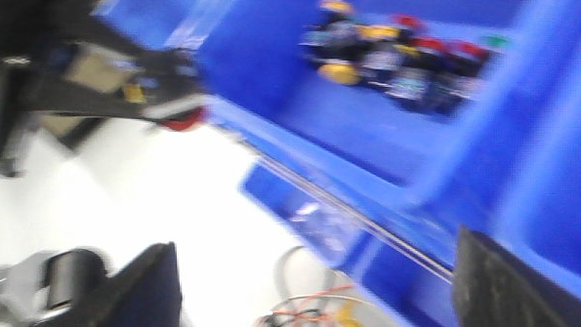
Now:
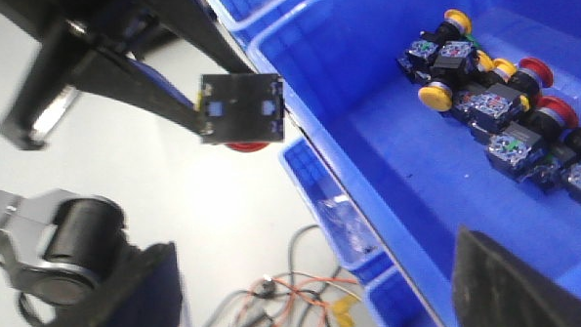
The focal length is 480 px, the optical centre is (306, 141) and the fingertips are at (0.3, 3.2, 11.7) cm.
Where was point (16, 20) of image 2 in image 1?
out of view
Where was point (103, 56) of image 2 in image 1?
[48, 78]
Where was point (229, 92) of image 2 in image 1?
[156, 67]
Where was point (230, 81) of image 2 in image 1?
[154, 59]
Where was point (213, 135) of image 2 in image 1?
[151, 100]
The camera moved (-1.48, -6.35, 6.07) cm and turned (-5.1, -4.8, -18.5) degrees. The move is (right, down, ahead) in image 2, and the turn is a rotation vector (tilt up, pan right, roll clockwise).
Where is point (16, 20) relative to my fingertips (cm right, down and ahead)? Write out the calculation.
Match in image 1: out of view, so can't triangulate
Depth ≈ 22.8 cm
Right of the camera ≈ -13.7 cm
Down from the camera ≈ -5.6 cm
Offset = (right, down, depth) − fingertips = (-13.7, -5.6, 22.8) − (0.3, 3.2, 11.7) = (-14.0, -8.8, 11.1) cm
Would the fingertips close on that exact spot? no
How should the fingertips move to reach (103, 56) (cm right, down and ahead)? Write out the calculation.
Match in image 1: (48, 78)
Lens distortion: small
Without the rotation = (48, 78) rotated by (5.1, 4.8, 18.5) degrees = (131, -34)
Parallax in y = -34 − 56 = -90 px
Pixels from centre = -34 − 141 = -175 px
Depth = (focal length × move down − pixels from centre × move ahead) / parallax = (480 × (-6.35) − (-175) × 6.07) / (-90) = (-3048 − (-1062.25)) / (-90) = -1985.75 / (-90) = 22.1 cm
Right of the camera = (x − centre x) × depth / focal length = (103 − 306) × 22.1 / 480 = -9.3 cm
Down from the camera = (y − centre y) × depth / focal length = (56 − 141) × 22.1 / 480 = -3.9 cm
Offset = (right, down, depth) − fingertips = (-9.3, -3.9, 22.1) − (0.3, 3.2, 11.7) = (-9.6, -7.1, 10.4) cm
Would the fingertips close on that exact spot? no
